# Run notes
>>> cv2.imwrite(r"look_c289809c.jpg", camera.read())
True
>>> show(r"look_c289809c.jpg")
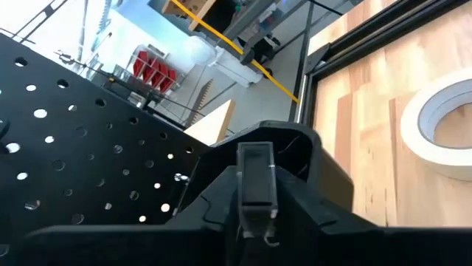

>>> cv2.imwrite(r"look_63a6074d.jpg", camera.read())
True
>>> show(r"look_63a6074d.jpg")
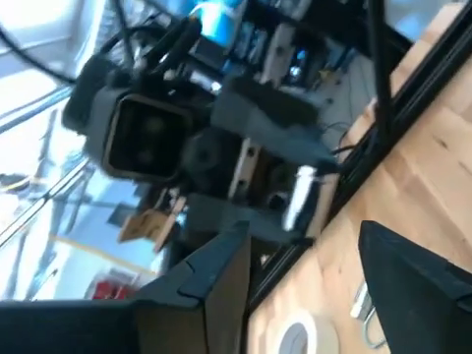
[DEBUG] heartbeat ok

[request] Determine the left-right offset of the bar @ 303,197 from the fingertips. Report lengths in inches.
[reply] left by 0.1 in
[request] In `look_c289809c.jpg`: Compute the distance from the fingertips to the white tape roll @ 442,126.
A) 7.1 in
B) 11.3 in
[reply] B
